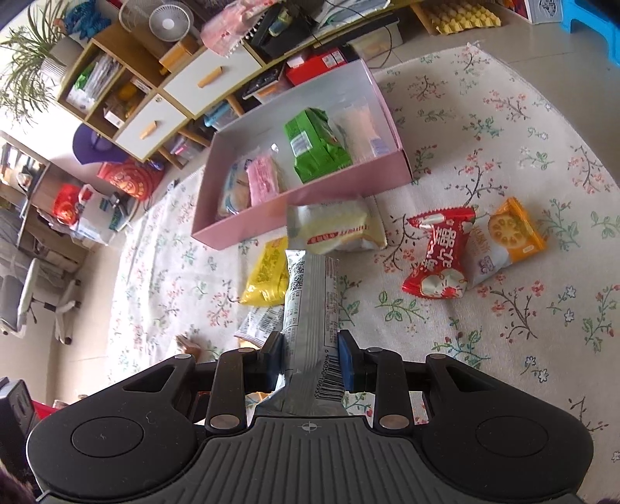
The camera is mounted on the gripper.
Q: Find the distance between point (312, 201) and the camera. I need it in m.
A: 0.272 m
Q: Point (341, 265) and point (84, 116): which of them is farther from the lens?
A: Point (84, 116)
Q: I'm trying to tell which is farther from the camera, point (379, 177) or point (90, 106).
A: Point (90, 106)
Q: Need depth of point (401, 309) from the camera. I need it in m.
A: 0.216 m
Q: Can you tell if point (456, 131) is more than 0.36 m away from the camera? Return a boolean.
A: False
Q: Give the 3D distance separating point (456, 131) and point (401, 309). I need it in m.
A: 0.190 m
